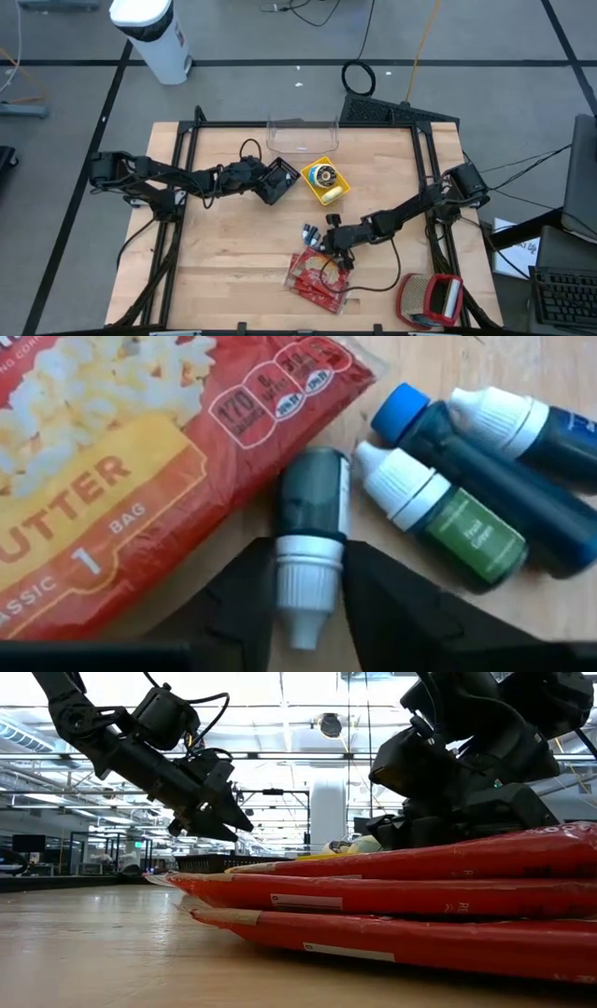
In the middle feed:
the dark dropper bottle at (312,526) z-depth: 10 centimeters
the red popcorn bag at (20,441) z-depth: 8 centimeters
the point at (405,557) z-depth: 12 centimeters
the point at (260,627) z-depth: 8 centimeters
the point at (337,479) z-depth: 11 centimeters
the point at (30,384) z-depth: 9 centimeters
